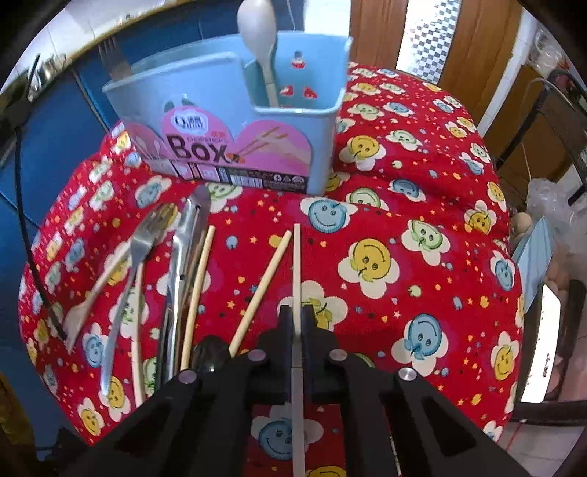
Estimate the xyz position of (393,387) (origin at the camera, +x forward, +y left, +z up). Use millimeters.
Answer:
(63, -35, -46)

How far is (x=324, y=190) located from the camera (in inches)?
6.83

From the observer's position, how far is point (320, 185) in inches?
6.36

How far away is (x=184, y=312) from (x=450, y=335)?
0.566ft

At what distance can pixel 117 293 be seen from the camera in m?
0.136

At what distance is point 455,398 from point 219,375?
0.476ft

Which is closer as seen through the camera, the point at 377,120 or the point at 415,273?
the point at 415,273

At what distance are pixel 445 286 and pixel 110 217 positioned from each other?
29.4 centimetres

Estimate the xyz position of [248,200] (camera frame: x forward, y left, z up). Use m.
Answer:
(0.161, 0.034, 0.040)

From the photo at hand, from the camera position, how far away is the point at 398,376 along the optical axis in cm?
6.6

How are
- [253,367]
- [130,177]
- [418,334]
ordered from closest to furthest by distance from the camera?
[253,367] → [418,334] → [130,177]

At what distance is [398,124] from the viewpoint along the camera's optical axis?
0.644ft

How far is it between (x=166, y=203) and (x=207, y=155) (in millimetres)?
56

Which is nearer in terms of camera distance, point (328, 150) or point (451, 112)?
point (328, 150)

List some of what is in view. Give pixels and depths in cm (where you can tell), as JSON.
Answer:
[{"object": "red cloth", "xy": [403, 220], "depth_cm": 14.7}, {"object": "blue box", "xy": [228, 109], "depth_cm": 10.6}, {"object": "pale wooden chopstick", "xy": [297, 265], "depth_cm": 13.5}, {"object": "pale plastic fork", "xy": [109, 272], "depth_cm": 14.1}, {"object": "metal fork", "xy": [142, 246], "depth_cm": 14.3}, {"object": "white spoon", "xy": [257, 30]}]

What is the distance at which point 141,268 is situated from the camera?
14.0cm

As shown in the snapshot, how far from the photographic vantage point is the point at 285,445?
0.308 ft

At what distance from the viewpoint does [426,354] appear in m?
0.111
